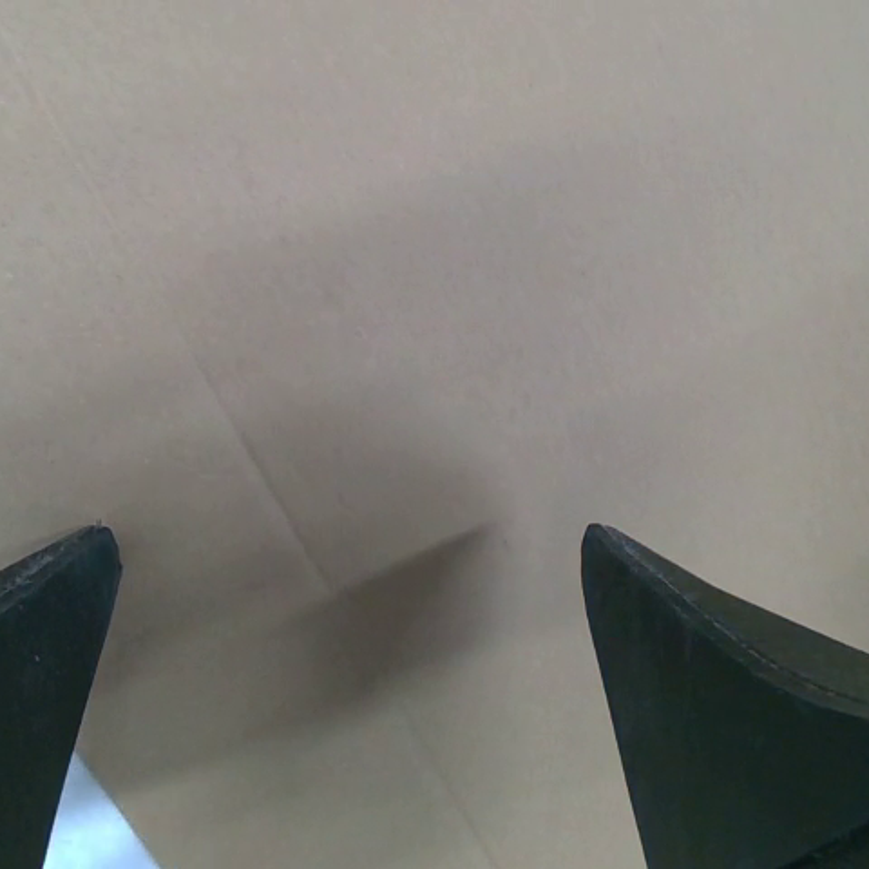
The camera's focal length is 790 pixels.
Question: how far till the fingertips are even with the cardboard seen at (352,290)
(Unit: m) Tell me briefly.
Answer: The approach depth from the fingertips to the cardboard seen at (352,290) is about 0.045m.

